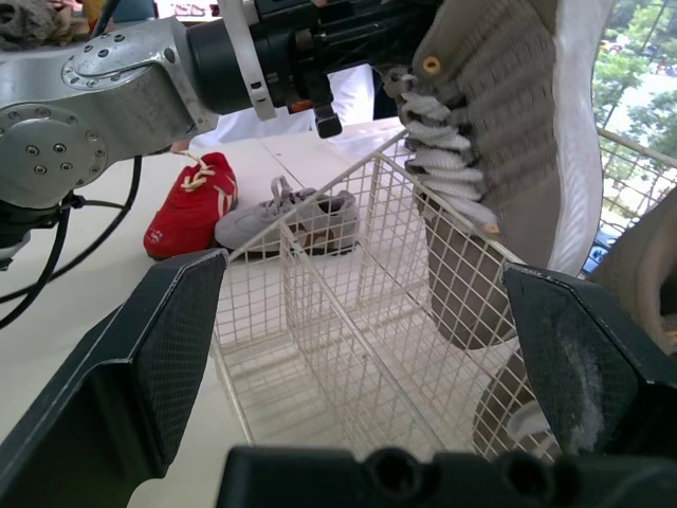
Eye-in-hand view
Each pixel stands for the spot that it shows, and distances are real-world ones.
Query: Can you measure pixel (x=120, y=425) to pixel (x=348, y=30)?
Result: about 17.6 cm
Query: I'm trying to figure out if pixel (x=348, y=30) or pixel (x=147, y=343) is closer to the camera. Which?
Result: pixel (x=147, y=343)
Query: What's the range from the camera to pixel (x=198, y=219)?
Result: about 45.4 cm
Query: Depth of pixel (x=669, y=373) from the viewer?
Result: about 5.9 cm
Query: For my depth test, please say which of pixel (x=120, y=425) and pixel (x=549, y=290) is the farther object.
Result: pixel (x=549, y=290)
